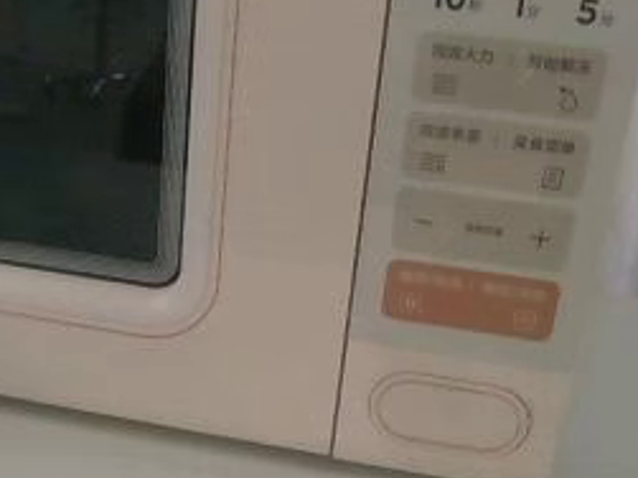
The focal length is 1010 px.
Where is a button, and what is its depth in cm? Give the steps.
Pixel: (463, 415)
Edge pixels: (371, 401), (529, 426)
Span in pixels = √((529 − 371)² + (426 − 401)²) = 160 px
Real span ≈ 5.7 cm
Distance = focal length × real span ÷ span in pixels = 1010 × 5.7 ÷ 160 = 36.0 cm
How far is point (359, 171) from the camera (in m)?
0.338
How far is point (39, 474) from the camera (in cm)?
38.0
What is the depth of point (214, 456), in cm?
39.9
